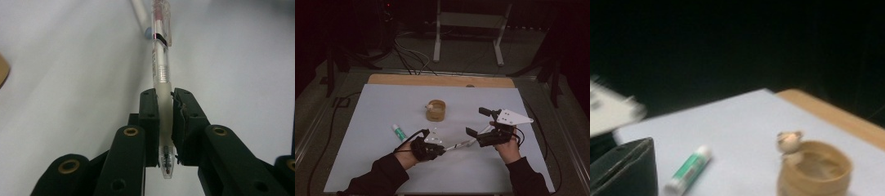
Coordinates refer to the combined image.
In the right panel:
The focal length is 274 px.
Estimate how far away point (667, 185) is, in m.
0.354
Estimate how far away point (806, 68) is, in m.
1.572
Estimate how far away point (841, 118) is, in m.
0.588
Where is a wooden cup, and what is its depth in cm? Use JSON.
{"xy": [814, 185], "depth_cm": 27.4}
